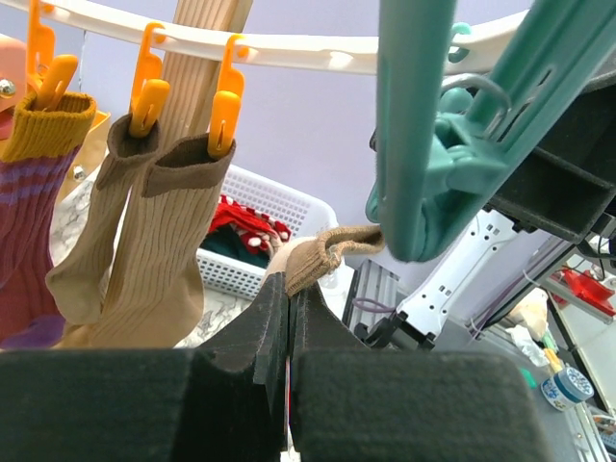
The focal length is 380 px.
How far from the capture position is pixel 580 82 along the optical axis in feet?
0.284

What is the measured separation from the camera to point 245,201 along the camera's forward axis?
2.481 ft

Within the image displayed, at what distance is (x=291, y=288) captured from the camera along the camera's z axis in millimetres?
121

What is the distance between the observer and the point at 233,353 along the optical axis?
2.86 inches

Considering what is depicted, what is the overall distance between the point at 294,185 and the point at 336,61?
25.99 inches

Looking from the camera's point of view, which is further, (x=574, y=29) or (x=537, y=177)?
(x=537, y=177)

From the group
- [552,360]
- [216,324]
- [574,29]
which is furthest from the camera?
[552,360]

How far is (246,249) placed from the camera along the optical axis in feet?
2.148

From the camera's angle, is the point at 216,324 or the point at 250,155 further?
the point at 250,155

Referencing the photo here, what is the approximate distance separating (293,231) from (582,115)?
68.4cm

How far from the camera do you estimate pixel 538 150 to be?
5.27 inches

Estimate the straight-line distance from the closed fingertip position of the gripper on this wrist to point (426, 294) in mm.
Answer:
416

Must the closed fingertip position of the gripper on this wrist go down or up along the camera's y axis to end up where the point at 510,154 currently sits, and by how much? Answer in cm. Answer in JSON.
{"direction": "up", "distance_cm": 4.0}

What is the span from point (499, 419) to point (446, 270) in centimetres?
51.6

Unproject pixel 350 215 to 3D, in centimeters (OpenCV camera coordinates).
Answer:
(8.7, -4.6, 83.1)

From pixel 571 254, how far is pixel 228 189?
26.46 inches

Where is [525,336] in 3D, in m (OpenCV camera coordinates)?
(0.525, 0.247, 0.917)

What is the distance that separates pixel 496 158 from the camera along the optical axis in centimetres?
9.8

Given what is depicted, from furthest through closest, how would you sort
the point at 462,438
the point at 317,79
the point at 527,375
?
the point at 527,375 → the point at 317,79 → the point at 462,438

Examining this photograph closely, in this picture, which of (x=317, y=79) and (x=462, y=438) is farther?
(x=317, y=79)

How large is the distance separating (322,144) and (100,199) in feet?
1.952

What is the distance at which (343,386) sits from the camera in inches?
1.28

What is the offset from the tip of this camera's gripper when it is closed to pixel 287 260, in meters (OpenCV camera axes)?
(-0.002, -0.010, -0.015)

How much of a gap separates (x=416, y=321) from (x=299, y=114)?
1.489 feet

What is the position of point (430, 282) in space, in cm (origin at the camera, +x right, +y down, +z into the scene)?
(16.7, 6.5, 52.6)

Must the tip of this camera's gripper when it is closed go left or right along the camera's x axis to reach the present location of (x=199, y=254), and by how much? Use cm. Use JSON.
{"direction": "left", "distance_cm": 14.9}

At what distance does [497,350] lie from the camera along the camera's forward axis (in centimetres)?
85.0
